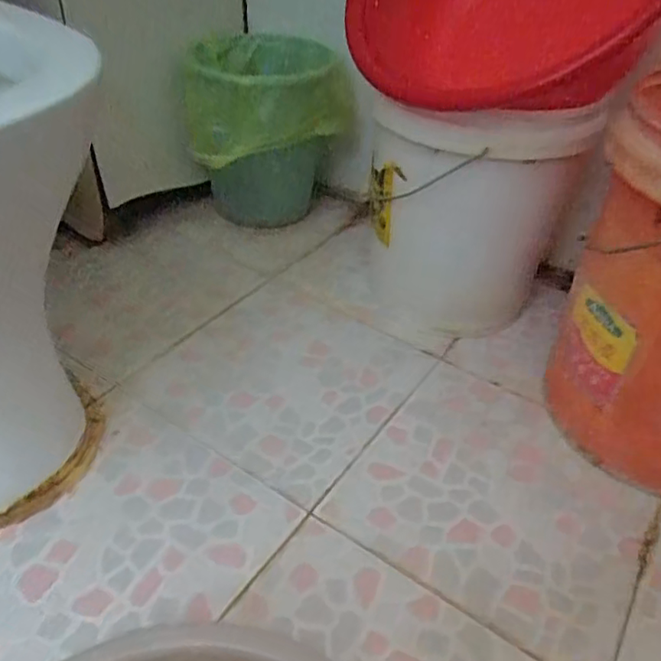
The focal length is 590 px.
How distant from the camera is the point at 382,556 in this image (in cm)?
56.7

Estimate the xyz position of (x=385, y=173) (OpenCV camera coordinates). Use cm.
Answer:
(6.8, -19.2, 72.1)

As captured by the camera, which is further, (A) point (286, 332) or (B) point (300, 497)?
(A) point (286, 332)

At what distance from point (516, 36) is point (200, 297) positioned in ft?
1.82

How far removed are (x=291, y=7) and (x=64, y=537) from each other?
904mm

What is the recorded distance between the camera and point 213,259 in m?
0.92

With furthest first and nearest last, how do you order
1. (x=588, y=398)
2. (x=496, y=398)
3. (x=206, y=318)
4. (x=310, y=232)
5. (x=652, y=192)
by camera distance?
(x=310, y=232) > (x=206, y=318) > (x=496, y=398) > (x=588, y=398) > (x=652, y=192)

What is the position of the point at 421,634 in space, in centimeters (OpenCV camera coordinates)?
(8.0, 26.7, 51.7)

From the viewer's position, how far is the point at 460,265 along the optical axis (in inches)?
35.38

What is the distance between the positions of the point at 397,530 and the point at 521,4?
46.5 cm

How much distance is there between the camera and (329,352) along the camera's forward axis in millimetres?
812

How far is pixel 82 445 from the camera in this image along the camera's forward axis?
64.2cm

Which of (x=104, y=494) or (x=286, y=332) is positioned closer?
(x=104, y=494)

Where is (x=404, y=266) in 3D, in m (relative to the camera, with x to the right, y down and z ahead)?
(0.111, -0.096, 0.884)

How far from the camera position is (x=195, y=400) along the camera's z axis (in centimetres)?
73.6

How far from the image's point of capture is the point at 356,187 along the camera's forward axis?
102.8 centimetres

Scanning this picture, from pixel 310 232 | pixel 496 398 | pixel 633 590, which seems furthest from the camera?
pixel 310 232

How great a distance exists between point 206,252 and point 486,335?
17.66 inches

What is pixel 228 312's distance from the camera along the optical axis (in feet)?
2.83

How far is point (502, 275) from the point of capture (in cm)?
92.5

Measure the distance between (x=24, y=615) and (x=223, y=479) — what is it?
0.21m

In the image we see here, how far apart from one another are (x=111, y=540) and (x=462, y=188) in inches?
21.17

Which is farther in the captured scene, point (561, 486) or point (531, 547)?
point (561, 486)
